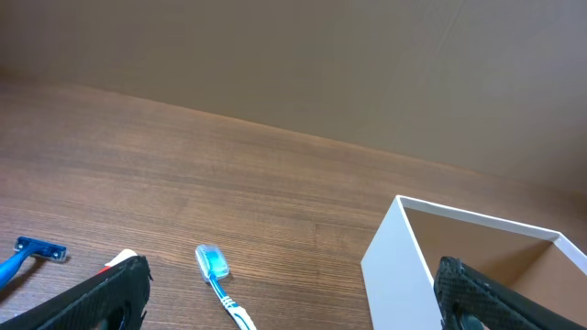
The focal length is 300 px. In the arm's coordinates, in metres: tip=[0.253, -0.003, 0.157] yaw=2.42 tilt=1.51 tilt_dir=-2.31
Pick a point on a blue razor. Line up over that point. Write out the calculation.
Blue razor: at (32, 250)
Where the gripper would land: below the picture
Offset right in the picture ≈ -0.187 m
Offset up in the picture ≈ 0.113 m
Picture right, in the arm's axes = (cos(yaw), sin(yaw)) = (cos(2.42), sin(2.42)) = (-0.751, 0.661)
Picture up, in the arm's axes = (-sin(yaw), cos(yaw)) = (-0.661, -0.751)
Move = offset right × picture right + offset up × picture up = -0.187 × (-0.751, 0.661) + 0.113 × (-0.661, -0.751) = (0.066, -0.208) m
New position = tip + move = (0.253, -0.003) + (0.066, -0.208) = (0.319, -0.211) m
Length of the move = √(0.066² + (-0.208)²) = 0.218 m
Lined up already (within 0.02 m)? 0.218 ≥ 0.02, so no
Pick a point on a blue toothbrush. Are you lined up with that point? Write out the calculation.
Blue toothbrush: at (217, 269)
Where the gripper would land: below the picture
Offset right in the picture ≈ -0.034 m
Offset up in the picture ≈ 0.128 m
Picture right, in the arm's axes = (cos(yaw), sin(yaw)) = (cos(2.42), sin(2.42)) = (-0.751, 0.661)
Picture up, in the arm's axes = (-sin(yaw), cos(yaw)) = (-0.661, -0.751)
Move = offset right × picture right + offset up × picture up = -0.034 × (-0.751, 0.661) + 0.128 × (-0.661, -0.751) = (-0.059, -0.119) m
New position = tip + move = (0.253, -0.003) + (-0.059, -0.119) = (0.194, -0.122) m
Length of the move = √((-0.059)² + (-0.119)²) = 0.133 m
Lined up (within 0.02 m)? 0.133 ≥ 0.02, so no
